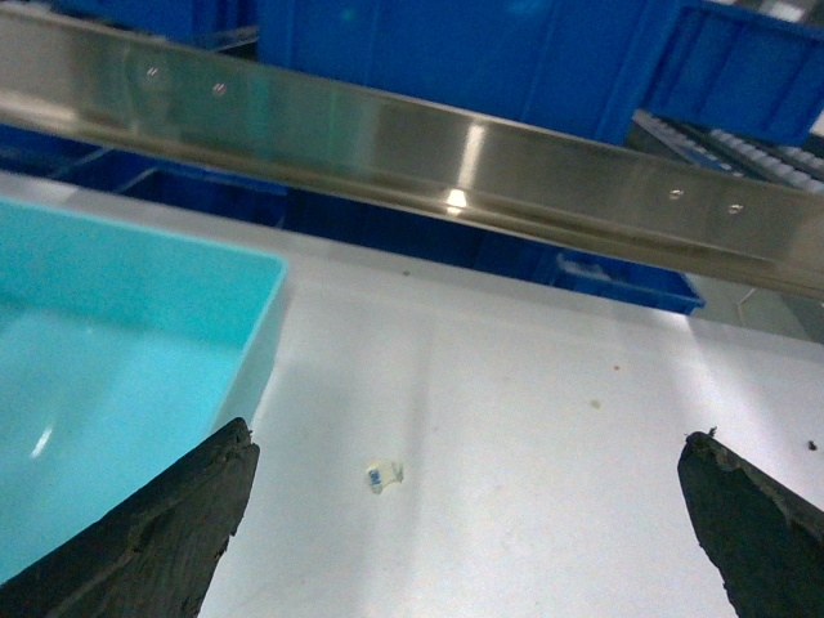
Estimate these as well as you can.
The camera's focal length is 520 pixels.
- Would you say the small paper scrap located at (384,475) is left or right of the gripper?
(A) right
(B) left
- (B) left
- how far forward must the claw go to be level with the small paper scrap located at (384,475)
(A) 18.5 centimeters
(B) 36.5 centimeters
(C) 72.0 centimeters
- (A) 18.5 centimeters
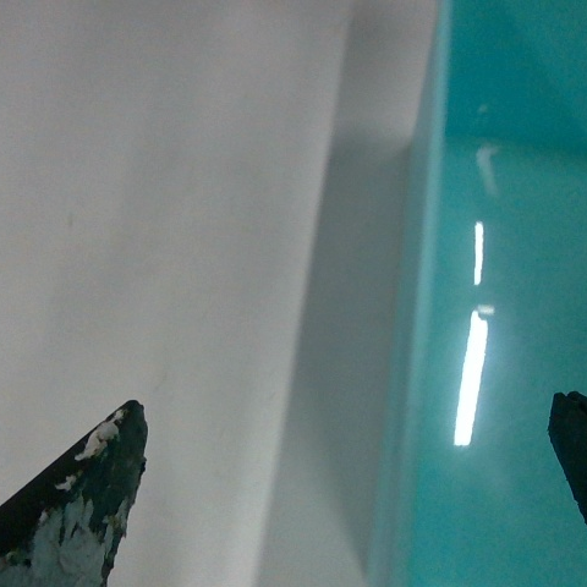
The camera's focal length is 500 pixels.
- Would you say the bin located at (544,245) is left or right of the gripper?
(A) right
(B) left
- (A) right
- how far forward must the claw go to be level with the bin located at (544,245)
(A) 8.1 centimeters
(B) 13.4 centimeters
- (B) 13.4 centimeters
